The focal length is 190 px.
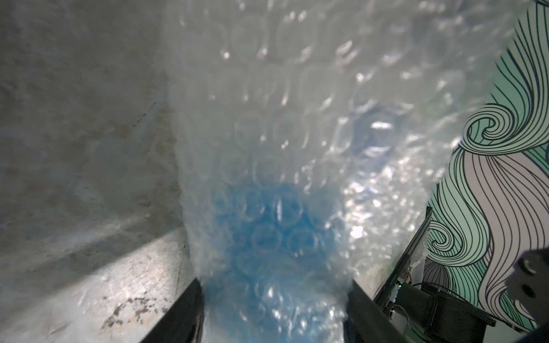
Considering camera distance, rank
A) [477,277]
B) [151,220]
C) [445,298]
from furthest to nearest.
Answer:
[477,277] > [445,298] > [151,220]

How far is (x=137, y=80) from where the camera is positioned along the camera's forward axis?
0.309ft

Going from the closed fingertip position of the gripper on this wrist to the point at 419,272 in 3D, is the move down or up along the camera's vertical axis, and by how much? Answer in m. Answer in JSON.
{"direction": "down", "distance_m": 0.225}

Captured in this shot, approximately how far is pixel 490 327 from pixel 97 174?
0.550 m

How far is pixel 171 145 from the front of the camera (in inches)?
4.24

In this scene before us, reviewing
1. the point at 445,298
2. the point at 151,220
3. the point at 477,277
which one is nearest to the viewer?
the point at 151,220

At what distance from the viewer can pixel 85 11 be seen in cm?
8.0

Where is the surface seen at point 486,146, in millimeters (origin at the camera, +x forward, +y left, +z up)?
(465, -522, 64)

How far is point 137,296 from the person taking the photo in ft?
0.360

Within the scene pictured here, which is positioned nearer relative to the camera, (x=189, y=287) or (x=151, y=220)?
(x=189, y=287)

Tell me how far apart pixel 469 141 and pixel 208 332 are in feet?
2.210

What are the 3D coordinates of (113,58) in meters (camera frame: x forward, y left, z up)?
(0.088, 0.072, 0.050)

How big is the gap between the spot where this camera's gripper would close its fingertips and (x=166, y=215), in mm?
69

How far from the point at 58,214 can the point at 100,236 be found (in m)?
0.018

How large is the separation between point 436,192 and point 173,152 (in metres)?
0.709

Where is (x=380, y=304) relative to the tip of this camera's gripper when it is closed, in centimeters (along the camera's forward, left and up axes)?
(27.7, -21.3, -18.5)

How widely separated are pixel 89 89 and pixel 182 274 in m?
0.106

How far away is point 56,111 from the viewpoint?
80 millimetres

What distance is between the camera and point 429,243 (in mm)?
619

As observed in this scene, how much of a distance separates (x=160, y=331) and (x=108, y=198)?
0.066m

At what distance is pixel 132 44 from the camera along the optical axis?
9.1cm

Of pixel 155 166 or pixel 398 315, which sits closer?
pixel 155 166

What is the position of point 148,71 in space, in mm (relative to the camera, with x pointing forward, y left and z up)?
(96, 61, 49)

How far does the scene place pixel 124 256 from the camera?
0.102 m

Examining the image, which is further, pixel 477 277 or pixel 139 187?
pixel 477 277

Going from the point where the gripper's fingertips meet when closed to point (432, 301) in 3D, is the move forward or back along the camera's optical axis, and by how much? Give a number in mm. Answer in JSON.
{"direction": "forward", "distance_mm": 280}

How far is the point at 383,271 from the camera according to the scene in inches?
14.95
